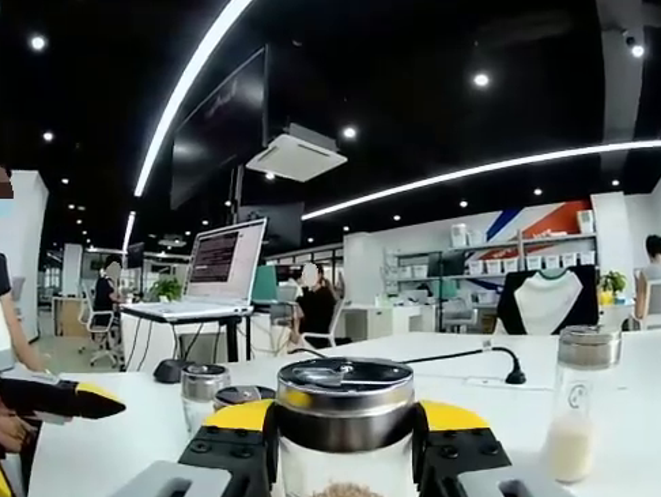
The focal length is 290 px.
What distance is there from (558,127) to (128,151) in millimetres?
5800

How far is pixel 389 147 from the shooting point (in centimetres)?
374.3

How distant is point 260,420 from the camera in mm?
83

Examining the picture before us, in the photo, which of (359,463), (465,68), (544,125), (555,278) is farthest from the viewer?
(544,125)

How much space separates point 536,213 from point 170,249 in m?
7.42

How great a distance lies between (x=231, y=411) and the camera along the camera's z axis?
0.283 ft

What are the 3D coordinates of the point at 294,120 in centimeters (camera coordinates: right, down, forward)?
(-44.9, -156.4, 324.3)

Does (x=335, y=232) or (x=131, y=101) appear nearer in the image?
(x=131, y=101)

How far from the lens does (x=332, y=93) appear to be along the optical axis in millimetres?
2806

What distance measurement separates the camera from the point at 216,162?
0.75 metres

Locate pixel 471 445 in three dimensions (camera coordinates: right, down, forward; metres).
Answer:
(0.041, 0.058, 0.062)

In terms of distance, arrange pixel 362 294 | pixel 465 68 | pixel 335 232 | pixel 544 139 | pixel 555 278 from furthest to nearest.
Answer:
pixel 335 232
pixel 362 294
pixel 544 139
pixel 465 68
pixel 555 278

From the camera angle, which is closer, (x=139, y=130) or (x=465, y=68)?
(x=465, y=68)

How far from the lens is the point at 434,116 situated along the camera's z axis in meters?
3.01

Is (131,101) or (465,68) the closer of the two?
(465,68)

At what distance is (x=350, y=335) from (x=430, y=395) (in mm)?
3833

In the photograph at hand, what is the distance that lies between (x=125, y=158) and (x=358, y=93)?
3441mm

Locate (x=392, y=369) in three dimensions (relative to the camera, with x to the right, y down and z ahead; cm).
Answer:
(2.5, 4.9, 10.7)

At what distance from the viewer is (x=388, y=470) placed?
77 millimetres

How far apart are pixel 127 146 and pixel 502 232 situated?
627.0 centimetres

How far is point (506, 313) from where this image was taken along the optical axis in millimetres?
999

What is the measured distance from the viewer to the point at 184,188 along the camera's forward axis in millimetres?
900

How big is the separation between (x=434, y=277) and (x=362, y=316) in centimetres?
113.5
